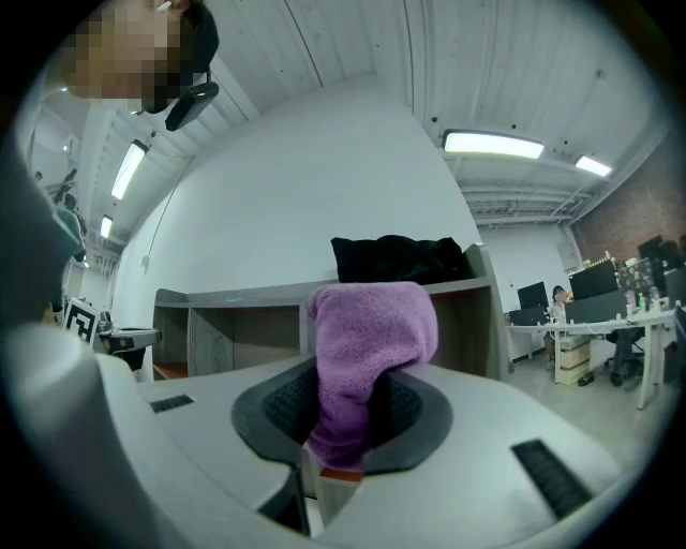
For this image, is the camera closer to point (304, 184) or not, when compared with point (289, 303)?
A. No
B. Yes
=> A
For this image, is the camera closer to point (475, 340) or not, when compared with the purple cloth @ (369, 332)?
A. No
B. Yes
=> A
For this image, is the camera closer to point (319, 184) or not, when compared with point (303, 298)?
A. Yes
B. No
=> B
For this image, is the camera closer to point (326, 184) or not, when compared with point (279, 166)?
A. No
B. Yes
=> B
Length of the straight line joining point (475, 340) and the purple cloth @ (369, 332)?
A. 25.5 cm
B. 106.8 cm
C. 52.2 cm
=> A
Find the distance between point (303, 298) and point (279, 166).
A. 62.0 cm
B. 42.7 cm
=> A
